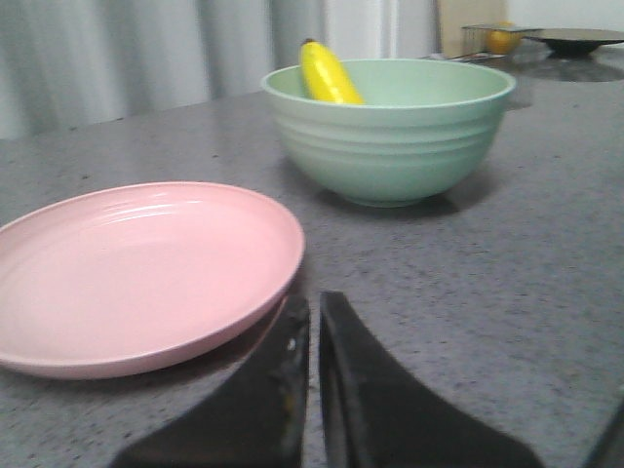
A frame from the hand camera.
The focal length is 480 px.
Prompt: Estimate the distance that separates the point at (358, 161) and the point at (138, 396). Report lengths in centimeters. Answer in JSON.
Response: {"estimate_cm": 19.7}

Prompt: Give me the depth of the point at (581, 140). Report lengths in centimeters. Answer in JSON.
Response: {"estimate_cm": 56.0}

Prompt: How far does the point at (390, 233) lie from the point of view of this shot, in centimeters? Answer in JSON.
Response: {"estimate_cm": 36.1}

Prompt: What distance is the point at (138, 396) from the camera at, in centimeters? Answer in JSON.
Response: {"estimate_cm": 22.2}

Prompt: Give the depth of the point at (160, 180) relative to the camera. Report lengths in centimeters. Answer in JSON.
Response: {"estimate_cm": 45.8}

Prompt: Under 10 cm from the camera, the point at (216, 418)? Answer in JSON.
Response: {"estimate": true}

